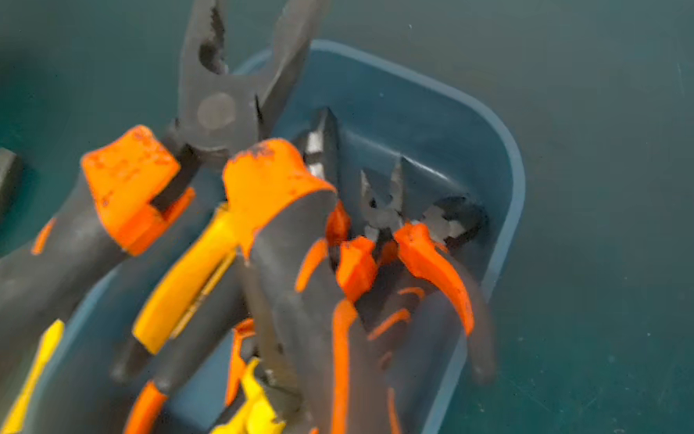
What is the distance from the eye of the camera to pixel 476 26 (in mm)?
373

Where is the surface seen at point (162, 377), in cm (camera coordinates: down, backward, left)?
(6.5, -23.0, 7.9)

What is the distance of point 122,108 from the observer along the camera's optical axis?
0.370 metres

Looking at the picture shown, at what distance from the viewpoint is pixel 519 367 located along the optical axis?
0.934 ft

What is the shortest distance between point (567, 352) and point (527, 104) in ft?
0.496

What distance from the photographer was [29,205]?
348mm

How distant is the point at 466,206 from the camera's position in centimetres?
29.2

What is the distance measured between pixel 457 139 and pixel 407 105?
3.2cm

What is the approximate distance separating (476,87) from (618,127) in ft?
0.307

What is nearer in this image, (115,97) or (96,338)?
(96,338)

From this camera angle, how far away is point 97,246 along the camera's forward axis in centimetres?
10.4

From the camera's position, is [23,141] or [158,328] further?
[23,141]

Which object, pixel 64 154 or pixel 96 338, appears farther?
pixel 64 154

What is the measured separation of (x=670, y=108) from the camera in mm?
337

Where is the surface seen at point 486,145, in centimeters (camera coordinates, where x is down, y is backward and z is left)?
(-3.4, -26.4, -7.1)

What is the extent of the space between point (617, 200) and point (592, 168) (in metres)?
0.024

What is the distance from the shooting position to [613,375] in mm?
279

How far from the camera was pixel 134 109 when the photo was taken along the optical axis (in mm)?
369

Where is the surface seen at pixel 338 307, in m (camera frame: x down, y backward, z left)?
(0.013, -0.081, 0.001)

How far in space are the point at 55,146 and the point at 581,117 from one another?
35.1 centimetres

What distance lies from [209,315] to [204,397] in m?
0.074
